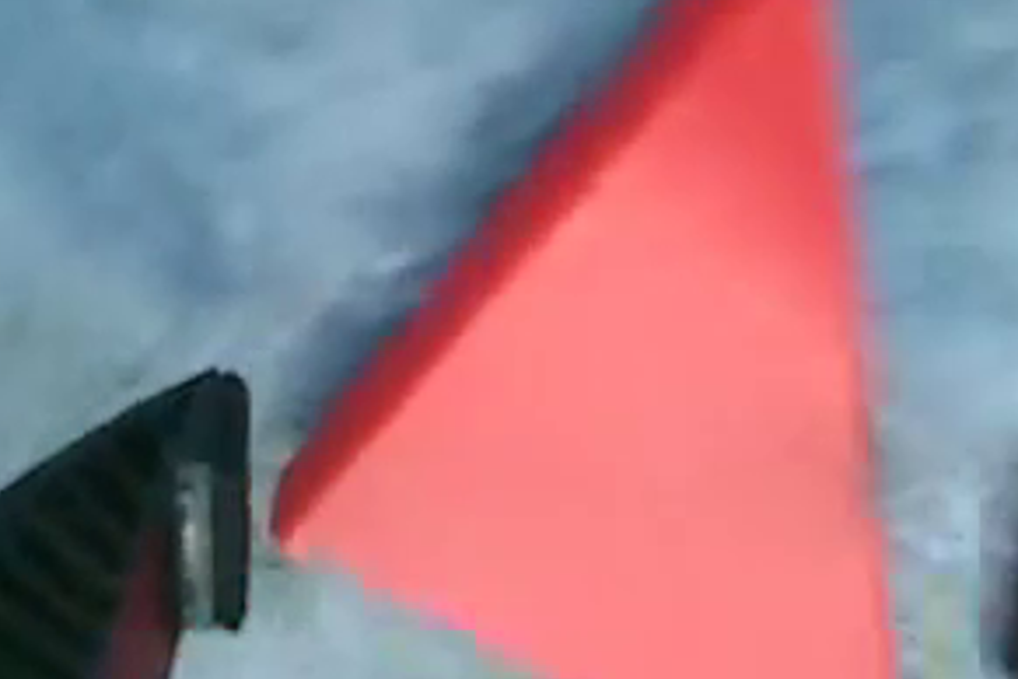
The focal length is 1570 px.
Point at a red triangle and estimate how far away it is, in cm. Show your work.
Pixel: (599, 460)
Opposite edges: (340, 403), (862, 355)
Size in the image = √((862 − 340)² + (403 − 355)²) = 524 px
Real size ≈ 4.0 cm
Depth = focal length × real size / size in the image = 1570 × 4.0 / 524 = 12.0 cm
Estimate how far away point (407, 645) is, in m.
0.149
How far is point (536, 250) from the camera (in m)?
0.110
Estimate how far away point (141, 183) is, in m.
0.122
